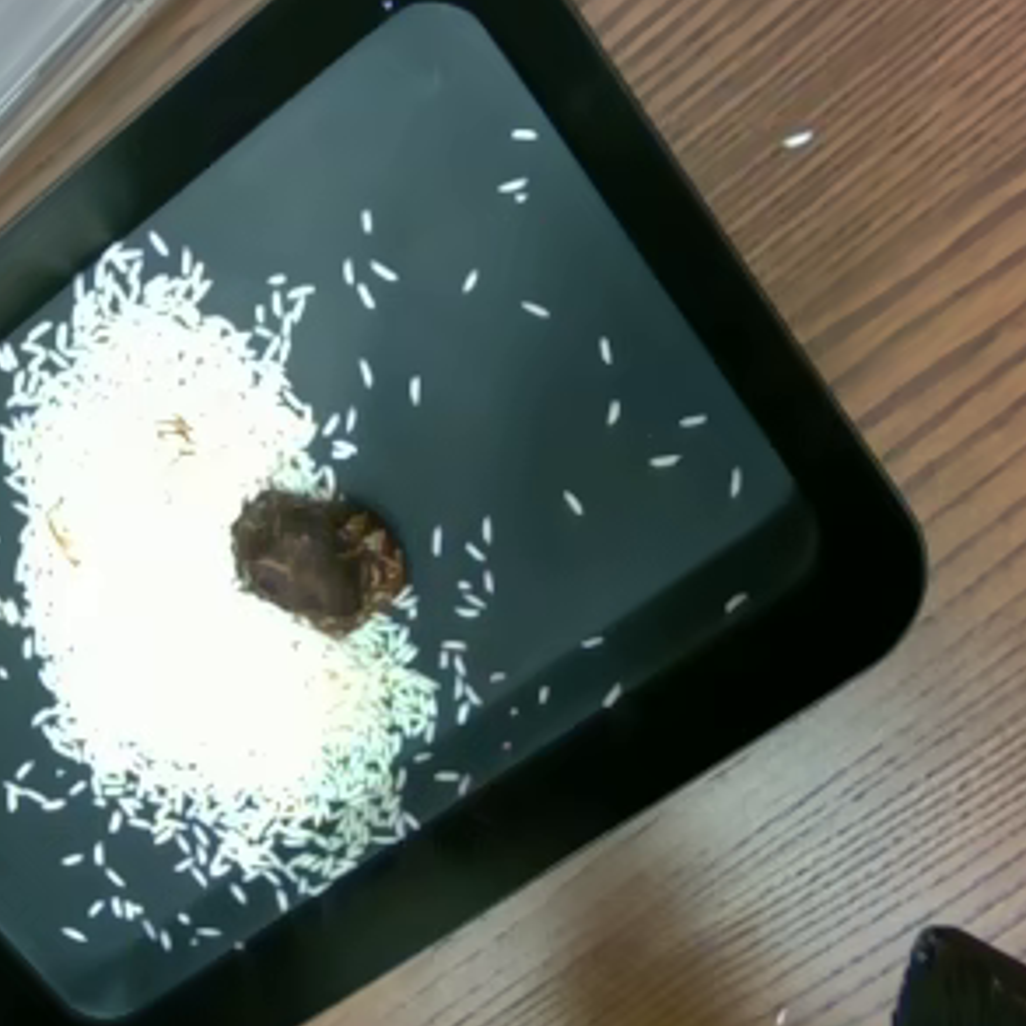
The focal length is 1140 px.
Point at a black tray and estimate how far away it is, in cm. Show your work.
Pixel: (730, 470)
Edges: (3, 236), (470, 918)
Size in the image = sqrt((470 - 3)^2 + (918 - 236)^2) = 827 px
Real size: about 19.6 cm
Depth = focal length * real size / size in the image = 1140 * 19.6 / 827 = 27.0 cm
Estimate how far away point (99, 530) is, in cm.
28.8
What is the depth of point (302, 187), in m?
0.265
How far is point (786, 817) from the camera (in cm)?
30.3
